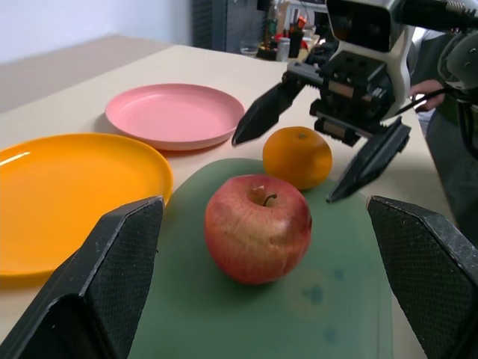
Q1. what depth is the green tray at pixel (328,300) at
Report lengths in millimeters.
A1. Approx. 214 mm

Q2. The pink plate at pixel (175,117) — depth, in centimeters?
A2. Approx. 43.4 cm

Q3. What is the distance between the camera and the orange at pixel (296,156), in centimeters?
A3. Approx. 28.7 cm

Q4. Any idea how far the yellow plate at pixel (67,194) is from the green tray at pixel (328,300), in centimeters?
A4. Approx. 25.2 cm

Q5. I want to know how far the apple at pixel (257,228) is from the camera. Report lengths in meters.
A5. Approx. 0.179 m

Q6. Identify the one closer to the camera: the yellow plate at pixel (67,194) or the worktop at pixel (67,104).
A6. The yellow plate

